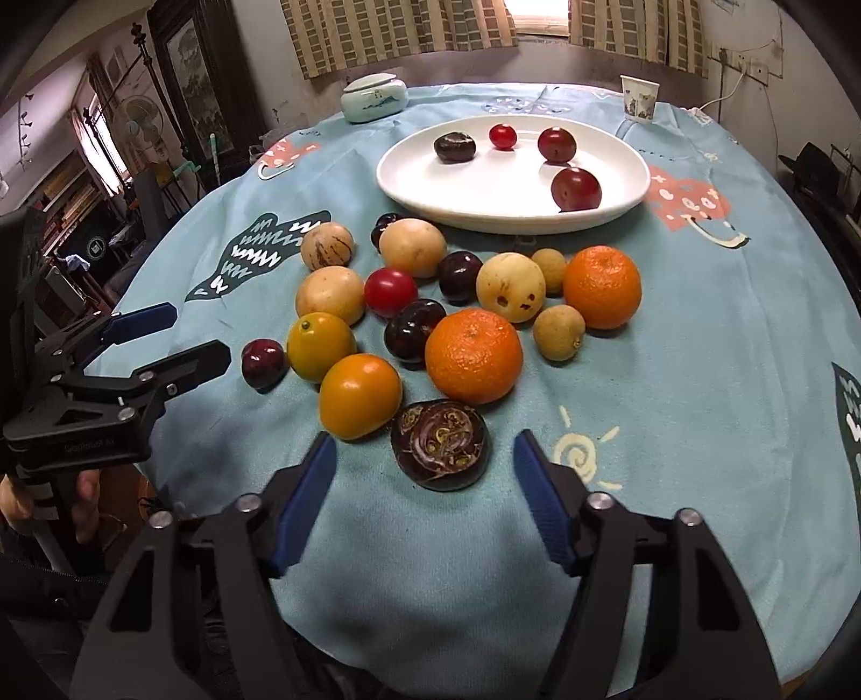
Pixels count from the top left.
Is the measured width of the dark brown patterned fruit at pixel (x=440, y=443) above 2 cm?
yes

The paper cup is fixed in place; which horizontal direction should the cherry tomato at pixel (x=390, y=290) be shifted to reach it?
right

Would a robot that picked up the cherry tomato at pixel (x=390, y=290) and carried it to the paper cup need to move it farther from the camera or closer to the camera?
farther

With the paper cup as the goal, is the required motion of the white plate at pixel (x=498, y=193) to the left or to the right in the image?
right

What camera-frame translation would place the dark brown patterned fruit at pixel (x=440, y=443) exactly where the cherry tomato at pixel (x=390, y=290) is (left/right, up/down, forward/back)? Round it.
left 3 cm, up 7 cm, forward 5 cm

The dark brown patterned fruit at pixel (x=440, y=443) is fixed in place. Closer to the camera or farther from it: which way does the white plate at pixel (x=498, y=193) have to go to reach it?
closer

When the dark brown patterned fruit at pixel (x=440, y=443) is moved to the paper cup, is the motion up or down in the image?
up

